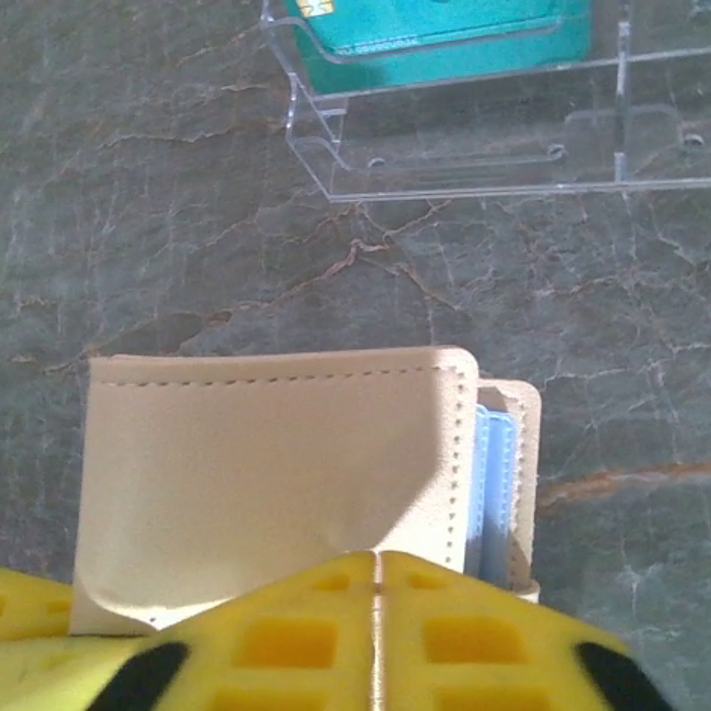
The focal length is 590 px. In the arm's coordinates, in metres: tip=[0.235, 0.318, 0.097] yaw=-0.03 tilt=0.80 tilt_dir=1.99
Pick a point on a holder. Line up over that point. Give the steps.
Holder: at (277, 454)
Spot straight below the gripper: (503, 547)
Gap right in the picture ≈ -0.011 m
Gap up in the picture ≈ 0.020 m
Picture right, in the arm's axes = (cos(yaw), sin(yaw)) = (cos(-0.03), sin(-0.03)) = (1.000, -0.030)
Picture up, in the arm's axes = (-sin(yaw), cos(yaw)) = (0.030, 1.000)
Move = gap right * picture right + gap up * picture up = -0.011 * (1.000, -0.030) + 0.020 * (0.030, 1.000) = (-0.010, 0.020) m
Goal = tip + move = (0.235, 0.318) + (-0.010, 0.020) = (0.225, 0.338) m
Distance to move = sqrt((-0.010)^2 + 0.020^2) = 0.022 m
Lined up before moving (within 0.02 m)? 0.022 >= 0.02, so no
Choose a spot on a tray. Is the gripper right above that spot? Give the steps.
Tray: at (527, 152)
Spot straight below the gripper: (503, 547)
Gap right in the picture ≈ 0.015 m
Gap up in the picture ≈ 0.121 m
Picture right, in the arm's axes = (cos(yaw), sin(yaw)) = (cos(-0.03), sin(-0.03)) = (1.000, -0.030)
Picture up, in the arm's axes = (-sin(yaw), cos(yaw)) = (0.030, 1.000)
Move = gap right * picture right + gap up * picture up = 0.015 * (1.000, -0.030) + 0.121 * (0.030, 1.000) = (0.019, 0.121) m
Goal = tip + move = (0.235, 0.318) + (0.019, 0.121) = (0.254, 0.439) m
Distance to move = sqrt(0.019^2 + 0.121^2) = 0.122 m
Lined up (within 0.02 m)? 0.122 >= 0.02, so no
